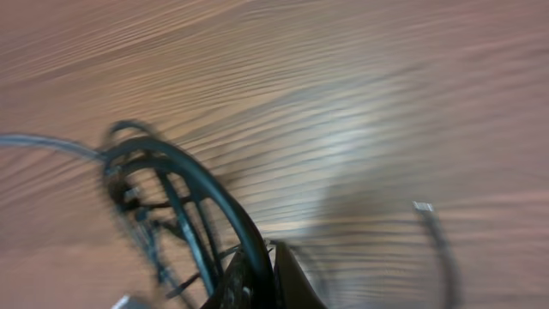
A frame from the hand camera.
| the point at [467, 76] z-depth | 22.6cm |
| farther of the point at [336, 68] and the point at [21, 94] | the point at [21, 94] |
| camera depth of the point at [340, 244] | 24.0cm |
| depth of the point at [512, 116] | 21.6cm |
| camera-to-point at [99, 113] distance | 31.5cm |
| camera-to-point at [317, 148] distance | 25.2cm |
